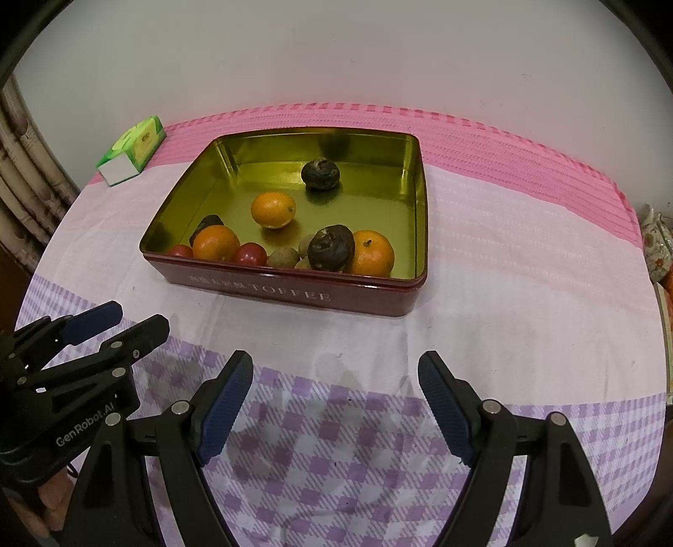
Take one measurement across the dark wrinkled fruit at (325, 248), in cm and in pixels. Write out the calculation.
Actual span ≈ 3.1 cm
Edge pixels: (308, 248), (354, 248)
Span in pixels = 354 − 308 = 46 px
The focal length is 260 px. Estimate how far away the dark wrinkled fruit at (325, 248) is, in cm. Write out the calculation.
Depth = focal length × actual span ÷ span in pixels = 260 × 3.1 ÷ 46 = 17.5 cm
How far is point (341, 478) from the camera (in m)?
0.14
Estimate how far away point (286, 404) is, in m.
0.16
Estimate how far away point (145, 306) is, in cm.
20.7
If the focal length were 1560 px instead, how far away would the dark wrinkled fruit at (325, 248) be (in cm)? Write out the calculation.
Depth = focal length × actual span ÷ span in pixels = 1560 × 3.1 ÷ 46 = 105.1 cm
